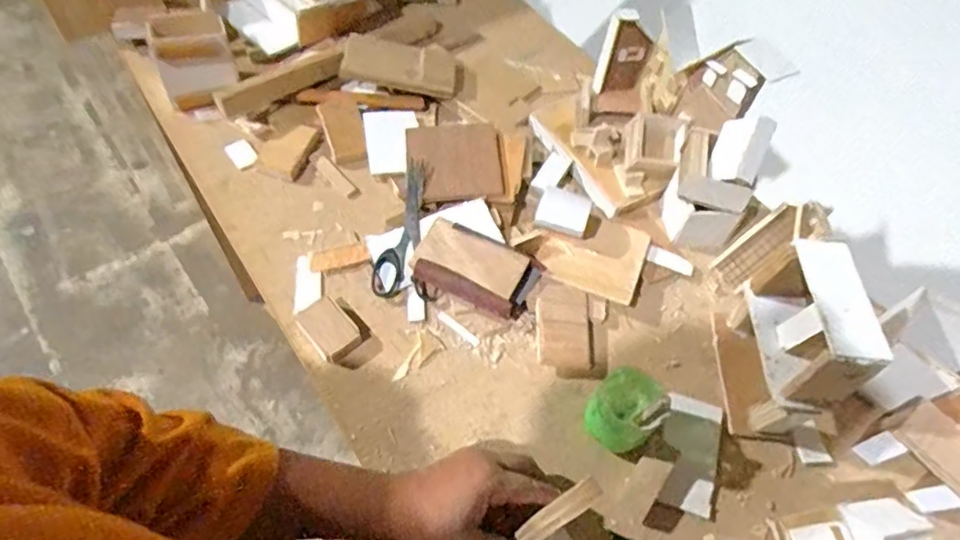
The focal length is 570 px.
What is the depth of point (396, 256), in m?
0.574
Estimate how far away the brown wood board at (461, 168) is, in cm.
61.4
